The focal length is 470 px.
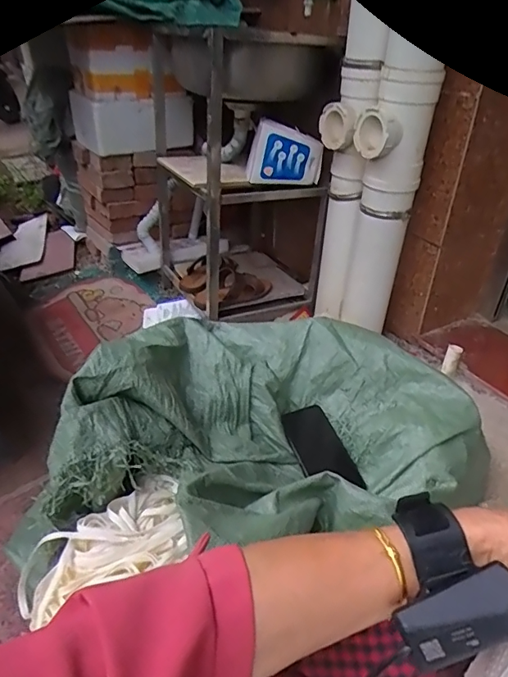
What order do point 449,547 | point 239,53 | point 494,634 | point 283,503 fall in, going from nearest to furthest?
1. point 494,634
2. point 449,547
3. point 283,503
4. point 239,53

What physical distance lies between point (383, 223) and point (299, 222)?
55.3cm

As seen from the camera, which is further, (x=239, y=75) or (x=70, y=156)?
(x=70, y=156)

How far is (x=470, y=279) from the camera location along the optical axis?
1.19 meters

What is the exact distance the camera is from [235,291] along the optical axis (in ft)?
4.33

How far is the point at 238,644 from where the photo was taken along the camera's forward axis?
0.26 meters

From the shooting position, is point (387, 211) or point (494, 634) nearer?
point (494, 634)

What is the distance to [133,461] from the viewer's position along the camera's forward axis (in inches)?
21.28

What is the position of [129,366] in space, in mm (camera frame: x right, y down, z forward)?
(-155, 35, 592)

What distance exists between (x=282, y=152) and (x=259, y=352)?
58.4cm

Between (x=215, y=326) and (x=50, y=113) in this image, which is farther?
(x=50, y=113)

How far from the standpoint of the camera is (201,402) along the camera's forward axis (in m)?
0.71

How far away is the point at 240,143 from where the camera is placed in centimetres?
127.0

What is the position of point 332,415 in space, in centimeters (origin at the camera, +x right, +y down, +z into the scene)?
(12.8, 12.7, 77.5)

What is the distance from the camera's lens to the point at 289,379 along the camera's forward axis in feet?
2.60

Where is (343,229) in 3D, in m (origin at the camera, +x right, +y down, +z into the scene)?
(0.222, -0.271, 1.173)

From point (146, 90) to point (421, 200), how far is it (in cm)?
91.2

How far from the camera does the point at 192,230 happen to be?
1.69 meters

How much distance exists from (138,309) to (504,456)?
41.53 inches

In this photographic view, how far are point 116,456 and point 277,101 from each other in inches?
38.94

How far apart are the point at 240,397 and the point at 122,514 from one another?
0.836 ft

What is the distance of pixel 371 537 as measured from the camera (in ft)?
0.97

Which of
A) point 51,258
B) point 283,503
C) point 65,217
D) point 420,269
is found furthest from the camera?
point 65,217
